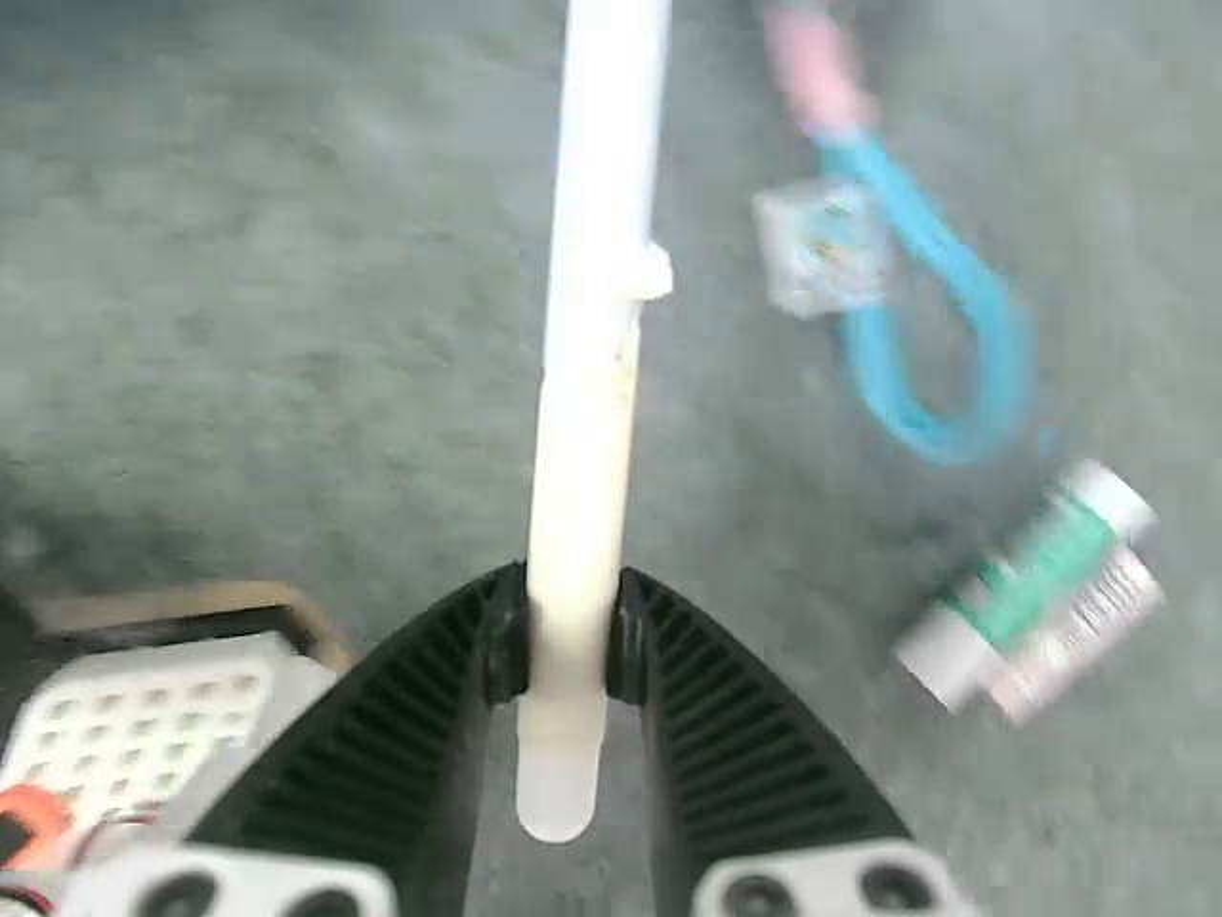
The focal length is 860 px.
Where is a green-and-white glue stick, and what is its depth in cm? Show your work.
Position in the image: (957, 648)
Opposite edges: (921, 683), (1124, 484)
Apparent size = sqrt((1124 - 921)^2 + (683 - 484)^2) = 284 px
True size ≈ 8.4 cm
Distance from the camera = focal length * true size / apparent size = 860 * 8.4 / 284 = 25.4 cm
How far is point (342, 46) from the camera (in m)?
0.199
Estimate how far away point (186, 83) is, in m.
0.196
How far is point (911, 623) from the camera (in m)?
0.257
